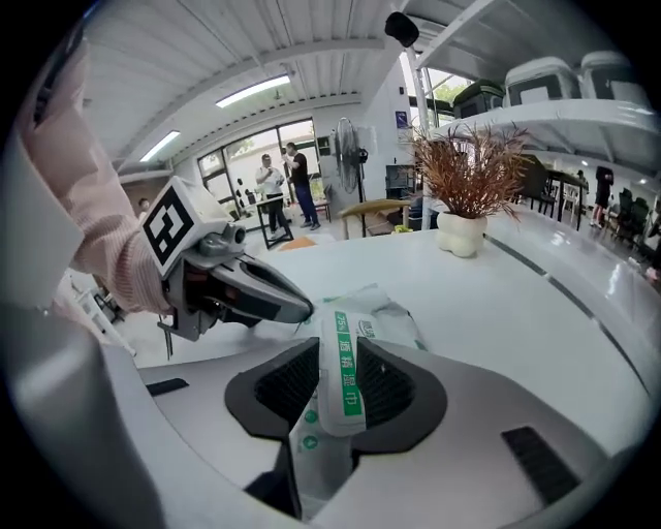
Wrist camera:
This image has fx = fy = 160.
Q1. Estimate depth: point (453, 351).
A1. around 12.5 centimeters

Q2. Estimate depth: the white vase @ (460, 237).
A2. around 25.2 centimeters

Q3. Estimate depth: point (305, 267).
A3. around 32.5 centimeters

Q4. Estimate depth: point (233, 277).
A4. around 12.4 centimeters

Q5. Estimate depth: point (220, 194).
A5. around 367.6 centimeters

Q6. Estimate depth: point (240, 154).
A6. around 324.4 centimeters

